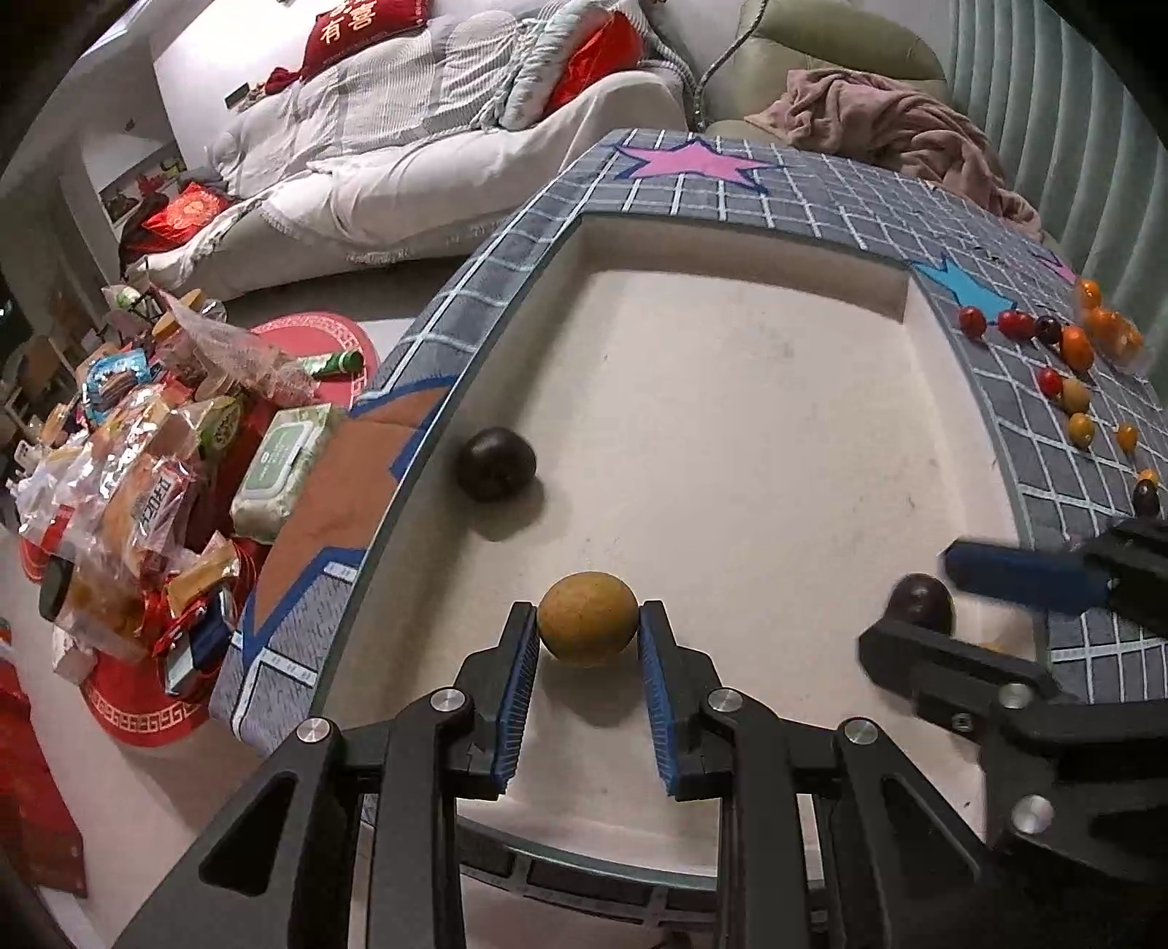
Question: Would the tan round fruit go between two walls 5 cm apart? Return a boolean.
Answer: True

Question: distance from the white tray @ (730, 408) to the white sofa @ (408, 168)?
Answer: About 120.3 cm

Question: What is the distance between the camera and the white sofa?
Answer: About 87.3 cm

